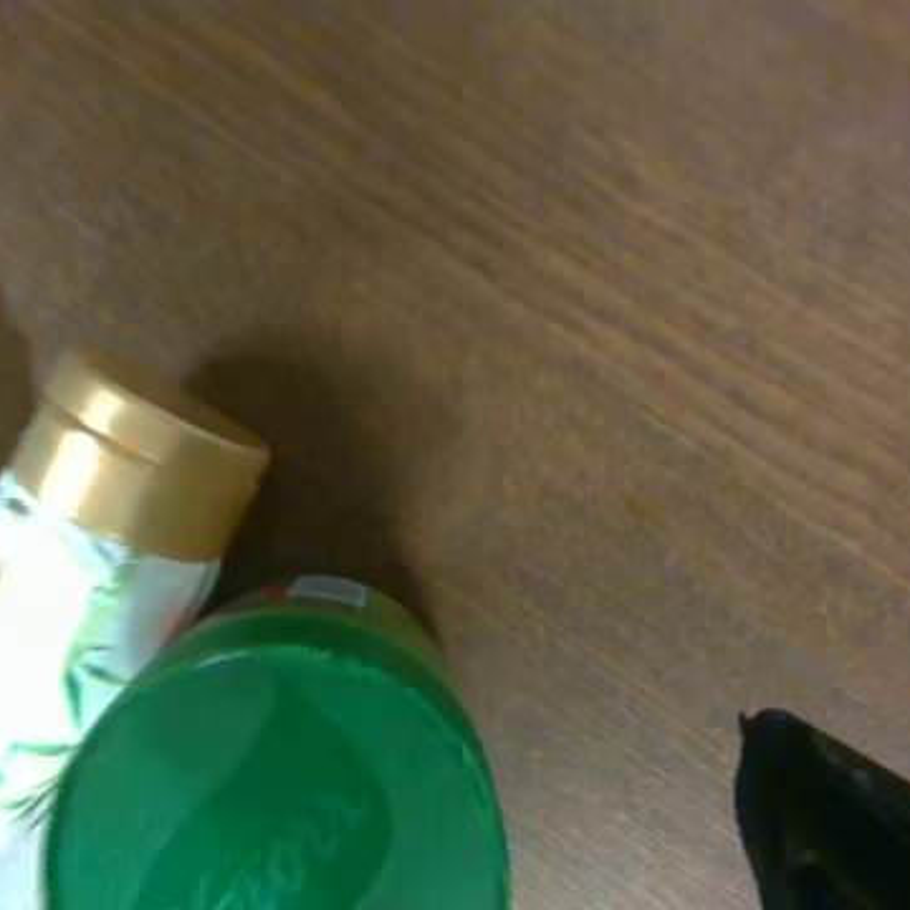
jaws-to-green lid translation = left: 8 millimetres, then down: 17 millimetres, then forward: 12 millimetres
